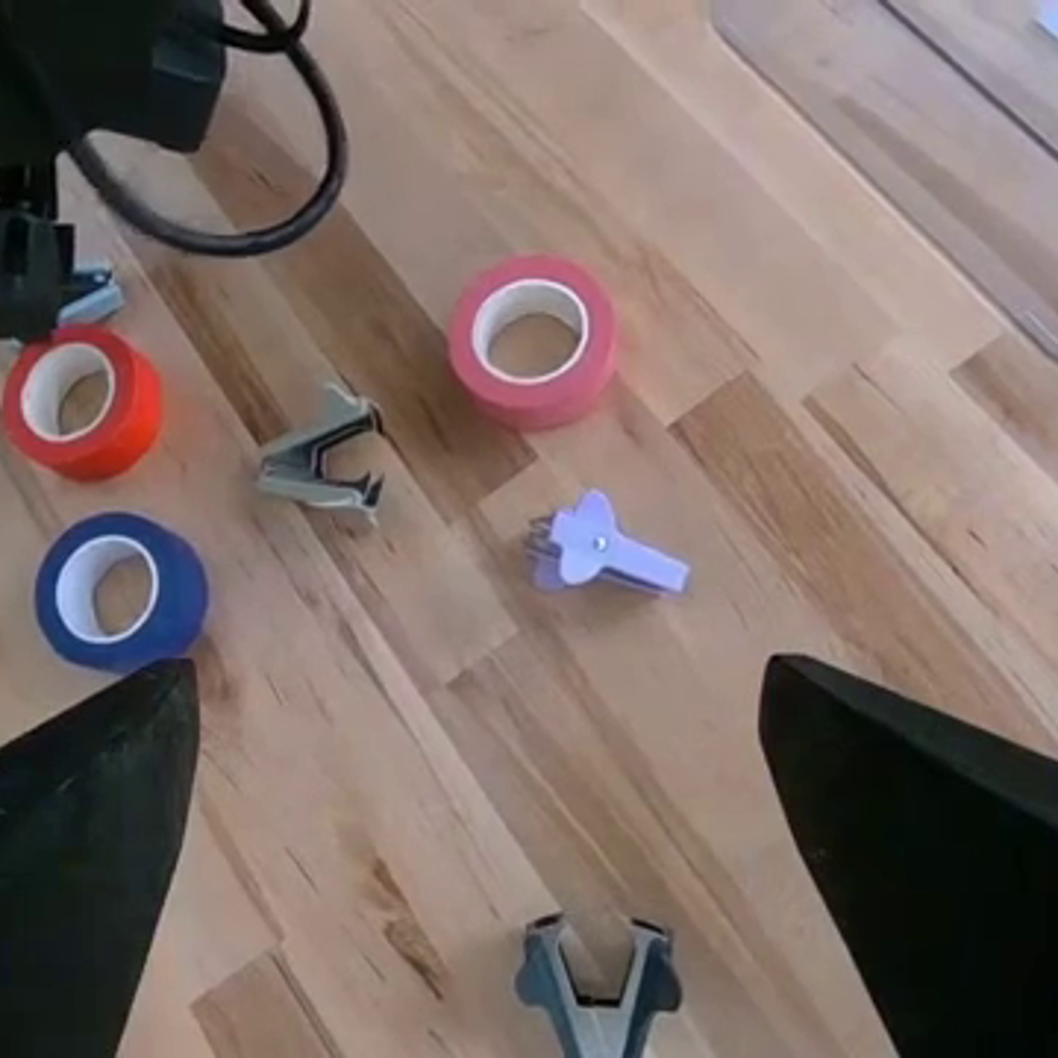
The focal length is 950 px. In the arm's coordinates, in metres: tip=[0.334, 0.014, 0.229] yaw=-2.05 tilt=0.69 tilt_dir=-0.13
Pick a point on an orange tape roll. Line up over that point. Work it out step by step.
Orange tape roll: pixel (89, 454)
Going straight down, the gripper lands at: (627, 771)
Offset right in the image ≈ -0.203 m
Offset up in the image ≈ 0.126 m
Image right, in the arm's axes = (cos(yaw), sin(yaw)) = (cos(-2.05), sin(-2.05)) = (-0.461, -0.887)
Image up, in the arm's axes = (-sin(yaw), cos(yaw)) = (0.887, -0.461)
Move = offset right × image right + offset up × image up = -0.203 × (-0.461, -0.887) + 0.126 × (0.887, -0.461) = (0.205, 0.122) m
Goal = tip + move = (0.334, 0.014) + (0.205, 0.122) = (0.539, 0.136) m
Length of the move = √(0.205² + 0.122²) = 0.239 m
Lined up before the move (within 0.02 m)? 0.239 ≥ 0.02, so no
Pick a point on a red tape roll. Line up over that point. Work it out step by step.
Red tape roll: pixel (536, 283)
Going straight down, the gripper lands at: (627, 771)
Offset right in the image ≈ -0.021 m
Offset up in the image ≈ 0.179 m
Image right, in the arm's axes = (cos(yaw), sin(yaw)) = (cos(-2.05), sin(-2.05)) = (-0.461, -0.887)
Image up, in the arm's axes = (-sin(yaw), cos(yaw)) = (0.887, -0.461)
Move = offset right × image right + offset up × image up = -0.021 × (-0.461, -0.887) + 0.179 × (0.887, -0.461) = (0.168, -0.064) m
Goal = tip + move = (0.334, 0.014) + (0.168, -0.064) = (0.502, -0.050) m
Length of the move = √(0.168² + (-0.064)²) = 0.180 m
Lined up before the move (within 0.02 m)? 0.180 ≥ 0.02, so no
